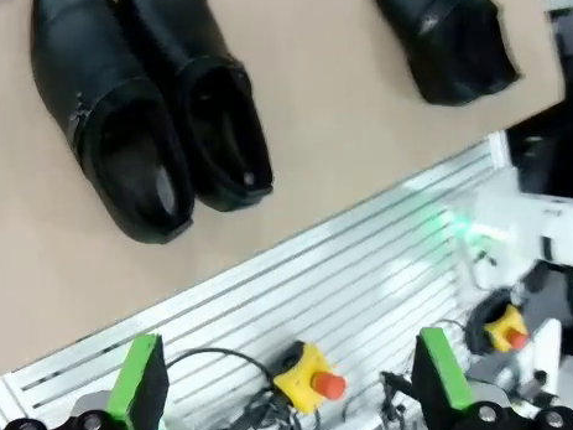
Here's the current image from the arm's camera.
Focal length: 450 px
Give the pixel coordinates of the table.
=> <331, 140>
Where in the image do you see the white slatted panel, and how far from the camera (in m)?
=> <374, 283>, 0.740 meters
